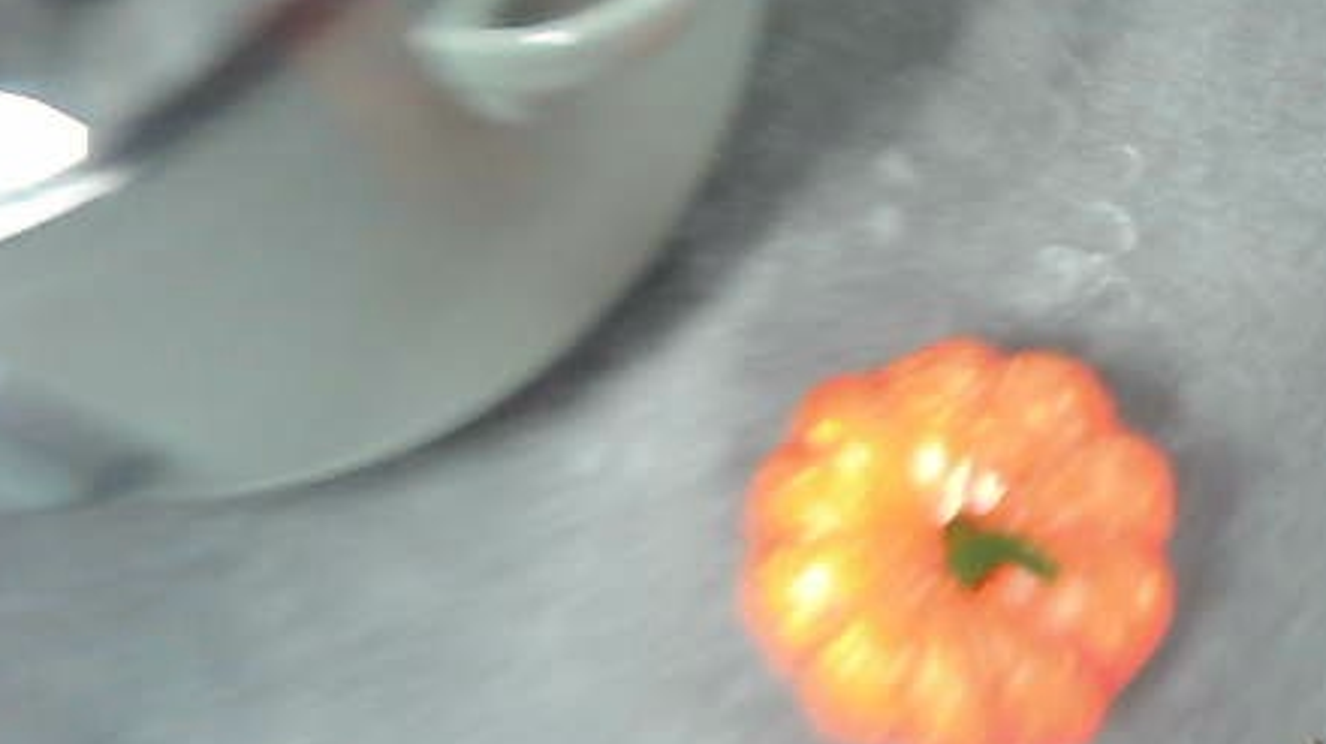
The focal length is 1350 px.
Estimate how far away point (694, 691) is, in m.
0.30
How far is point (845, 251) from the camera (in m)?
0.31
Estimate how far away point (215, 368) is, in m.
0.23
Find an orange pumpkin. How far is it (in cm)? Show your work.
Pixel: (956, 585)
Opposite edges: (748, 554), (1164, 554)
Size in the image = 1164 - 748 = 416 px
Physical size ≈ 7.7 cm
Depth = focal length * physical size / size in the image = 1350 * 7.7 / 416 = 25.0 cm
